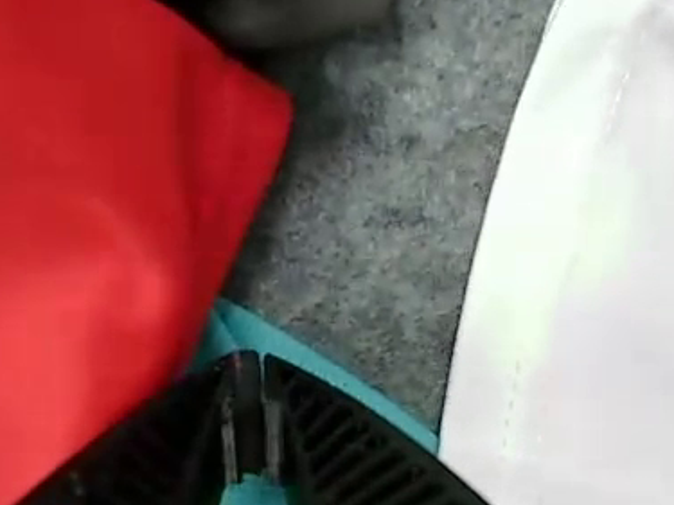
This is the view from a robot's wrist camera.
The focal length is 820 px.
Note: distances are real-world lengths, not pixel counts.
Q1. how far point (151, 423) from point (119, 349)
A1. 1.3 centimeters

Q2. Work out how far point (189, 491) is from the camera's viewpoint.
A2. 9.9 centimeters

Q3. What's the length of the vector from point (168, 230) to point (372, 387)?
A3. 6.1 centimeters

